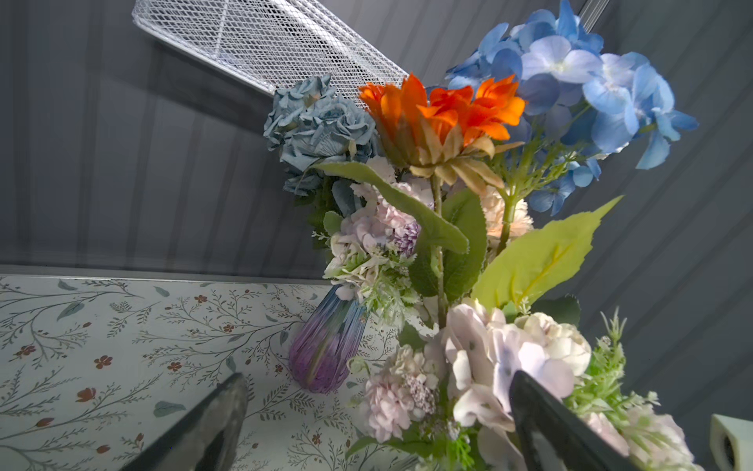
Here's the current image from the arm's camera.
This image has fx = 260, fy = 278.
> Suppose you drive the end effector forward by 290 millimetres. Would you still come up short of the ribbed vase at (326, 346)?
no
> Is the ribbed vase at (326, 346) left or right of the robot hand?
left
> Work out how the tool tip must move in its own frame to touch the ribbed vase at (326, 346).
72 millimetres to the left / 224 millimetres down / 220 millimetres forward
